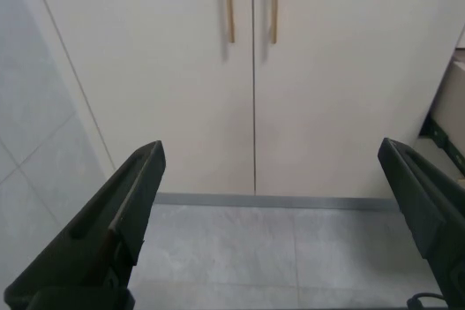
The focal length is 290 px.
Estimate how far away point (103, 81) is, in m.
0.68
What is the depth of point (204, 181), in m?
0.89
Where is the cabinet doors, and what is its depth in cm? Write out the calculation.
Pixel: (325, 88)
Opposite edges: (255, 98), (431, 98)
Size in pixels = 431 - 255 = 176 px
Actual size ≈ 41.8 cm
Distance = focal length · actual size / size in pixels = 290 · 41.8 / 176 = 68.9 cm
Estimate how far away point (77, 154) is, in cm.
73.7
